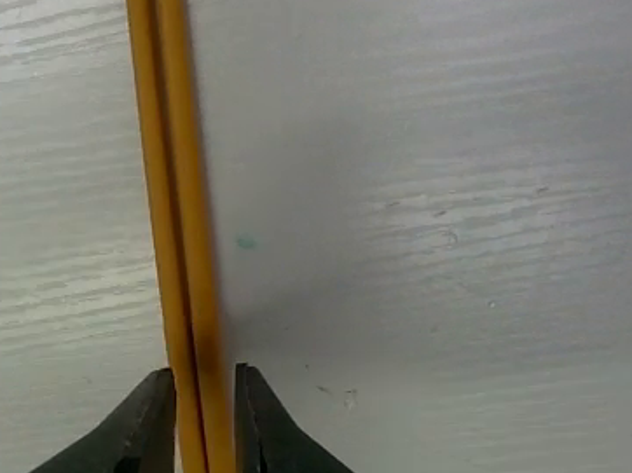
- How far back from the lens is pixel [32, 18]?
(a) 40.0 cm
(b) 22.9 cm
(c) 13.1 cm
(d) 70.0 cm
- (c) 13.1 cm
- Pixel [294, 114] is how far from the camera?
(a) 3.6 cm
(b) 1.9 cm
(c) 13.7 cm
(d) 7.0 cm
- (c) 13.7 cm
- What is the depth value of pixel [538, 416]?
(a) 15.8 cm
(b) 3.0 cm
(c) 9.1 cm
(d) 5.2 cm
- (a) 15.8 cm
